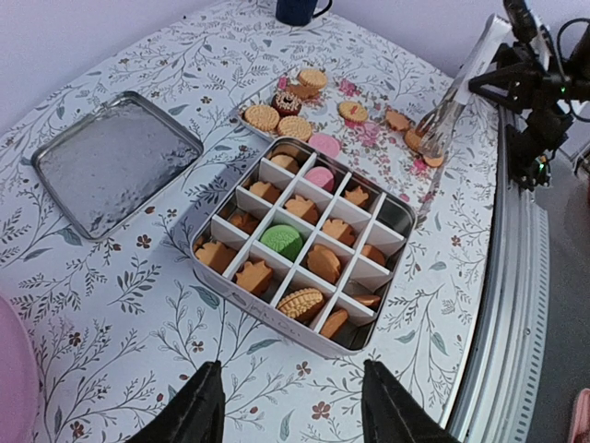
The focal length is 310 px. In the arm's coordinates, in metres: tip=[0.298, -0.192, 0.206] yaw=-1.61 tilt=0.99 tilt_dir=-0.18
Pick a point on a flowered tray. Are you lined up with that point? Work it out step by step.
Flowered tray: at (373, 148)
Going straight down, the gripper lands at: (247, 380)
Error right in the picture: about 0.163 m
Error up in the picture: about 0.311 m
Picture right, in the arm's axes = (cos(yaw), sin(yaw)) = (cos(-1.61), sin(-1.61)) = (-0.039, -0.999)
Picture up, in the arm's axes = (-sin(yaw), cos(yaw)) = (0.999, -0.039)
Move = error right * picture right + error up * picture up = 0.163 * (-0.039, -0.999) + 0.311 * (0.999, -0.039) = (0.304, -0.175) m
New position = tip + move = (0.298, -0.192) + (0.304, -0.175) = (0.602, -0.367) m
Length of the move = sqrt(0.304^2 + (-0.175)^2) = 0.351 m
Lined up (within 0.02 m)? 0.351 >= 0.02, so no
